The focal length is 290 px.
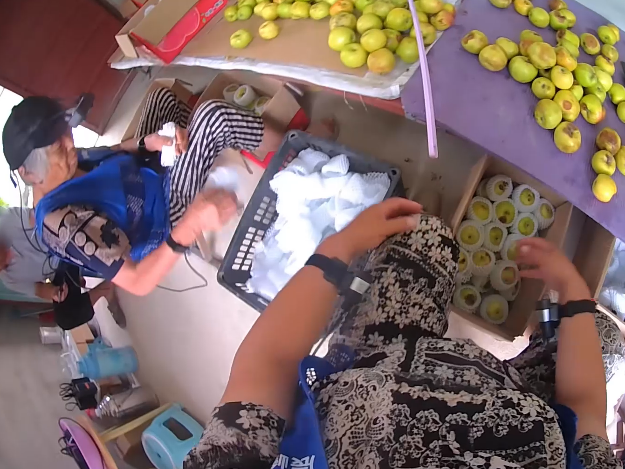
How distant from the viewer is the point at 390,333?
0.411 m

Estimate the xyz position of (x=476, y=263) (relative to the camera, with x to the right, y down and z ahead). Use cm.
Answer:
(43.7, 7.4, 67.2)

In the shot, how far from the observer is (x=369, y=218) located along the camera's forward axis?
0.443 metres

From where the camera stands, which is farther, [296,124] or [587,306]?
[296,124]

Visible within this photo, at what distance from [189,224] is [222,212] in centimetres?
8.3

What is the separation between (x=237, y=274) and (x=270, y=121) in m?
0.527

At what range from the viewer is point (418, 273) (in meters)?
0.416

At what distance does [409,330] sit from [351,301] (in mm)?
103

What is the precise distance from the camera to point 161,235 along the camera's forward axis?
0.777 meters

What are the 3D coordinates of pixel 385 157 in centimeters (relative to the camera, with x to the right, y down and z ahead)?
(24.8, -26.8, 94.5)

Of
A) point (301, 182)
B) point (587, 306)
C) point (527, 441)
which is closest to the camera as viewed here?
point (527, 441)

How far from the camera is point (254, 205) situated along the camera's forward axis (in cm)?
78.4

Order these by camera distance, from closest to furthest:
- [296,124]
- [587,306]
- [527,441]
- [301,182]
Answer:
1. [527,441]
2. [587,306]
3. [301,182]
4. [296,124]

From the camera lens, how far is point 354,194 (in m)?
0.721

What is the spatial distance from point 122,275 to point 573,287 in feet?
3.138

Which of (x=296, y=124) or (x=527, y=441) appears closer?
(x=527, y=441)

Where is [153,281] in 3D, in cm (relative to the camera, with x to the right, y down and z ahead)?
(-41.3, 11.3, 64.6)

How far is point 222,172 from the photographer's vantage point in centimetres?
66.6

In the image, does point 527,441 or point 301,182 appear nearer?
point 527,441

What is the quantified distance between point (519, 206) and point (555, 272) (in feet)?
1.128

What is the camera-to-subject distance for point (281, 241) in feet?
2.855

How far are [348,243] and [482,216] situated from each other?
1.552 feet

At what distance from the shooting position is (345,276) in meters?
0.434
